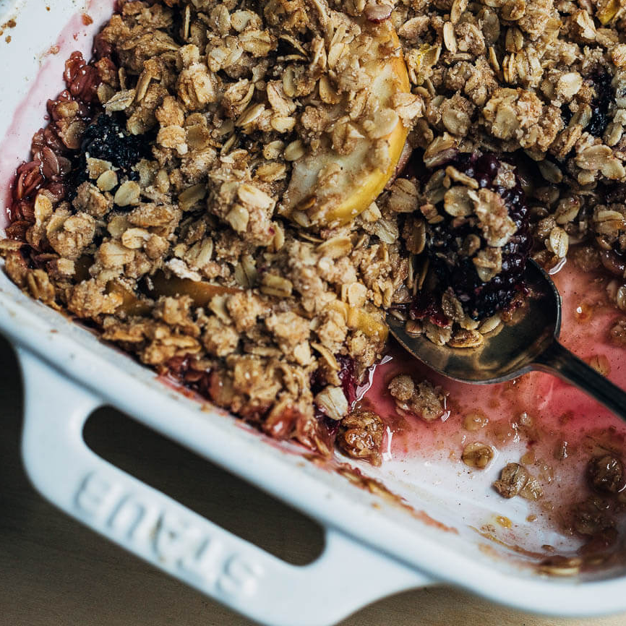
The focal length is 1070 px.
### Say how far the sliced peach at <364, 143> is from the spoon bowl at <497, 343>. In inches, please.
2.2 inches

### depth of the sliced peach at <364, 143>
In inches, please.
9.2 inches

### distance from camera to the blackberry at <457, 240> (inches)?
9.3 inches

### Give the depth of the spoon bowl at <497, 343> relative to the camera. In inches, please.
9.9 inches

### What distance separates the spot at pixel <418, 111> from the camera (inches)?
9.4 inches

